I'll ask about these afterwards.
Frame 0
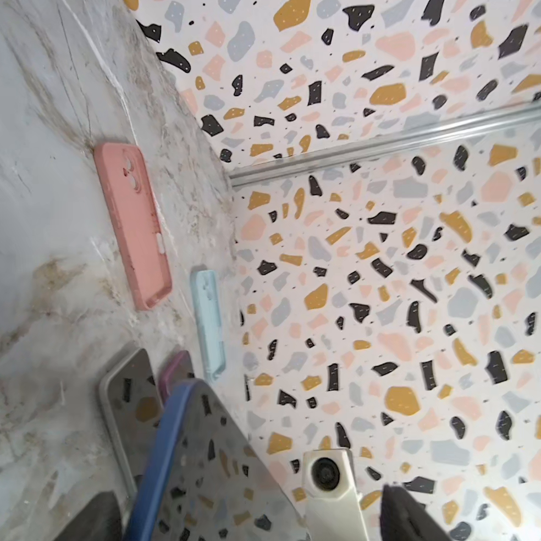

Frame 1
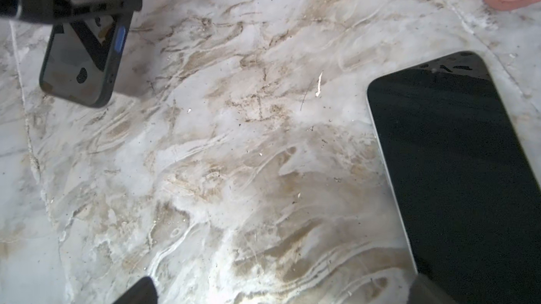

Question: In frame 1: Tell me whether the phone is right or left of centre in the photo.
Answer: right

